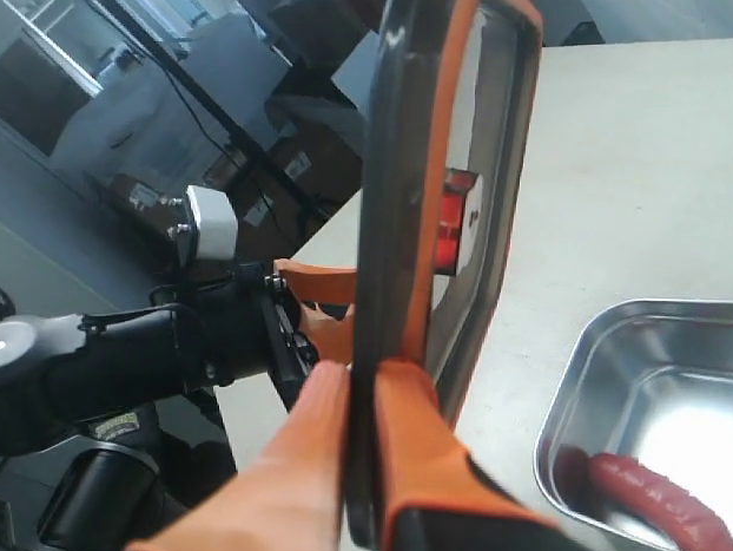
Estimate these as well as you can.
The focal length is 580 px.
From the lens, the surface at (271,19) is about 2182 mm away.
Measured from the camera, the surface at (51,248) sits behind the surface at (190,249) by 1195 mm.
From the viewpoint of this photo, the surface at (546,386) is 471 mm away.
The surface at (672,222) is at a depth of 501 mm.
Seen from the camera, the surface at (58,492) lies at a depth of 463 mm.
